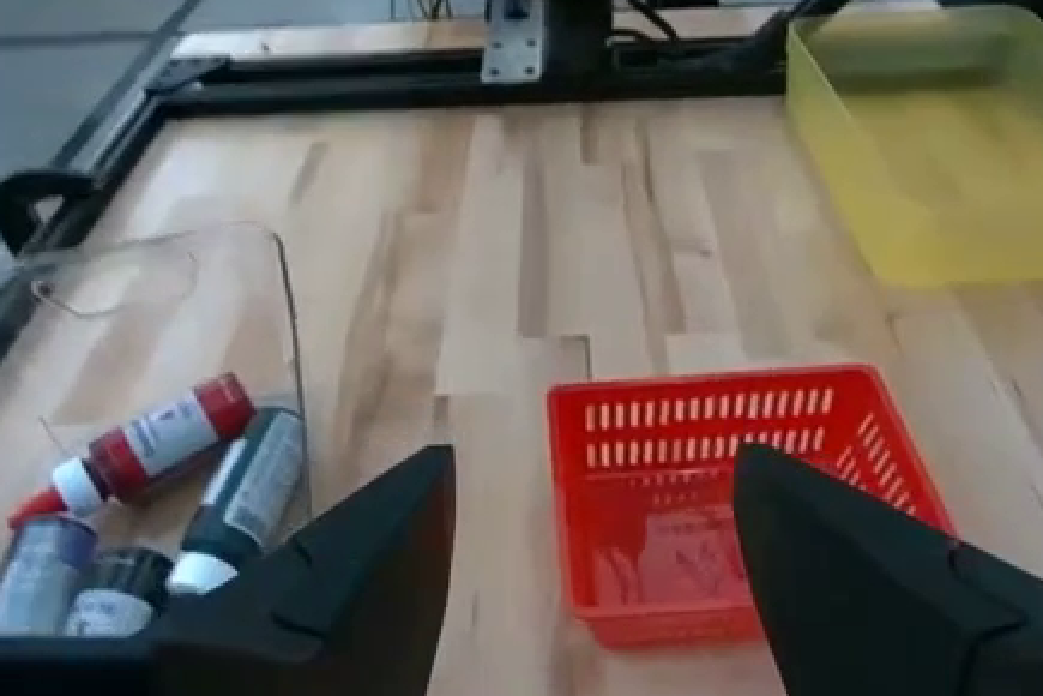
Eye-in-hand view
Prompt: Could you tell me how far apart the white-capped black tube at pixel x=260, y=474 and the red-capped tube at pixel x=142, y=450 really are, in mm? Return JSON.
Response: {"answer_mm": 64}

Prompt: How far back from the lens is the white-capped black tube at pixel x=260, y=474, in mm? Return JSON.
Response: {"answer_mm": 360}

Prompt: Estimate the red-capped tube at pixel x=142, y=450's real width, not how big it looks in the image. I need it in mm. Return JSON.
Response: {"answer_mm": 31}

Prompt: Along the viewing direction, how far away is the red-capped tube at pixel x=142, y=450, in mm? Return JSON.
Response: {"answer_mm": 373}

